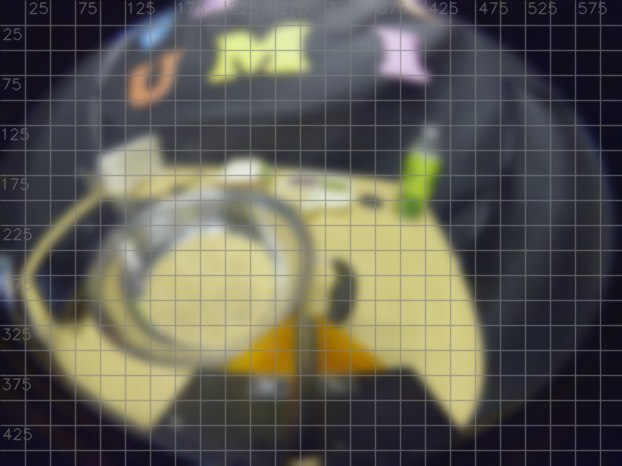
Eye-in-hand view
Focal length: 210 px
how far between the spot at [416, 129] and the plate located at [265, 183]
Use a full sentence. The spot at [416, 129] and the plate located at [265, 183] are 529mm apart.
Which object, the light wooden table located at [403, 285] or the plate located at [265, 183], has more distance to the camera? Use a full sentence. As for the light wooden table located at [403, 285] and the plate located at [265, 183], the farther away is the plate.
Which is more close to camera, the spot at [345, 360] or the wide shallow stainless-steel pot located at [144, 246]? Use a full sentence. Looking at the spot at [345, 360] and the wide shallow stainless-steel pot located at [144, 246], what sits nearer the lens is the spot at [345, 360].
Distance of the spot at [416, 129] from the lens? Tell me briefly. From the lens, the spot at [416, 129] is about 543mm away.
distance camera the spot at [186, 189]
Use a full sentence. The z-distance from the camera to the spot at [186, 189] is 468mm.
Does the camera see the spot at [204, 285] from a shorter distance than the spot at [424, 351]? no
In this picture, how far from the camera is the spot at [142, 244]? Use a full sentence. The range from the camera to the spot at [142, 244] is 236mm.
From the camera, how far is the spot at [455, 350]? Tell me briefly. The camera is separated from the spot at [455, 350] by 166mm.
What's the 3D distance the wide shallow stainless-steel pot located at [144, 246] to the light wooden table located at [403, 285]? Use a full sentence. The segment joining the wide shallow stainless-steel pot located at [144, 246] and the light wooden table located at [403, 285] has a length of 380mm.
